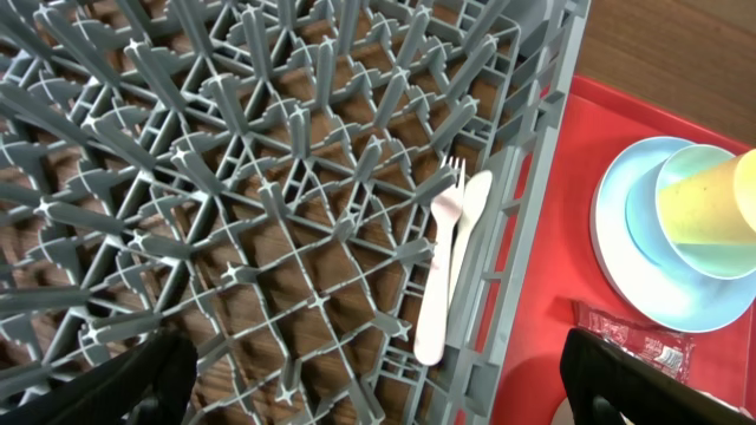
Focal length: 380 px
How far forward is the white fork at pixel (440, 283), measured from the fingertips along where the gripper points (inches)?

It's 6.5 inches.

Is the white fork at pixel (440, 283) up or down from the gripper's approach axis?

Shift down.

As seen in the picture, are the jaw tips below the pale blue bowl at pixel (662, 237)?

Yes.

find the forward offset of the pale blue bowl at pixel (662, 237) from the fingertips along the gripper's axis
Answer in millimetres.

It's 213 millimetres.

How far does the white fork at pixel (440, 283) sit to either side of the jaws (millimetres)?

46 millimetres to the right, roughly.

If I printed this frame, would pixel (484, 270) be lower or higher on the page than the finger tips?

In the frame, pixel (484, 270) appears higher than the finger tips.

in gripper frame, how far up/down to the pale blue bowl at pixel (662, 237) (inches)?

Move 3.5 inches down.

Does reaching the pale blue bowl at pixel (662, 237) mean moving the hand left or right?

Right.

